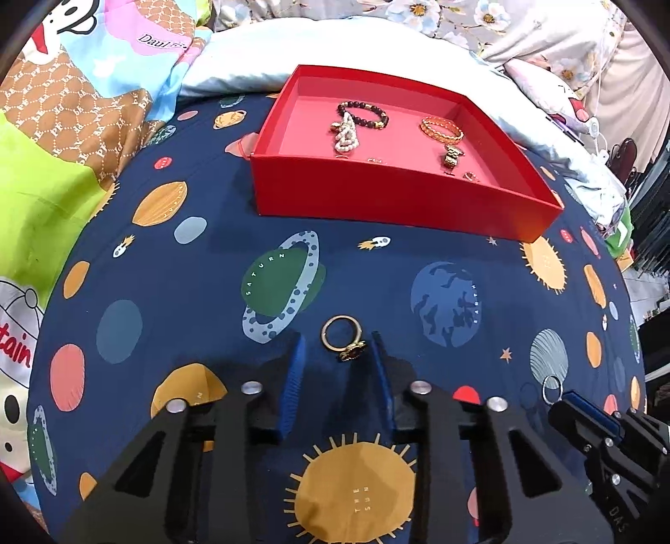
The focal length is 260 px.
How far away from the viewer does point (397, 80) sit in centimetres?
26.5

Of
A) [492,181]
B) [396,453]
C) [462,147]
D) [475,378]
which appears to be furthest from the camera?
[462,147]

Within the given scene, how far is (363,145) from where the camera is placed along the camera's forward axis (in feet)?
0.746

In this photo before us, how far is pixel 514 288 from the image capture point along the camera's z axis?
160mm

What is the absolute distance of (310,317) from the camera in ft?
0.438

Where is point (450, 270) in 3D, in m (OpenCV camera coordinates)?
(0.077, -0.001, 0.159)

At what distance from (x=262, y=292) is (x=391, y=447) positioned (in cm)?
10.7

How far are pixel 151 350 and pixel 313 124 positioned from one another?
25.1cm

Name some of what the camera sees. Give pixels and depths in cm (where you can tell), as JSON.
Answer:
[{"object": "red tray", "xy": [401, 201], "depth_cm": 15.4}, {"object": "dark bead bracelet", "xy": [362, 115]}, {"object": "gold ring", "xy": [343, 338]}, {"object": "gold bangle", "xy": [441, 129]}]

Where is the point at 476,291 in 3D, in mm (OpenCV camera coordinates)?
(95, 13, 154)

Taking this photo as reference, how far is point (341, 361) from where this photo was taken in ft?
0.405

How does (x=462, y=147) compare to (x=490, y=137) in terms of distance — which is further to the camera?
(x=462, y=147)

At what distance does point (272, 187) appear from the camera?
0.475ft

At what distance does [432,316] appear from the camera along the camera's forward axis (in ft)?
0.464

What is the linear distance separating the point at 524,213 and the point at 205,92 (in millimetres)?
405

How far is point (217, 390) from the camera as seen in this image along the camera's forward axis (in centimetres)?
10.7

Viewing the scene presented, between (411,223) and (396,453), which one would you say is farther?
(411,223)

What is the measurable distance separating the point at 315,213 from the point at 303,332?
0.078m
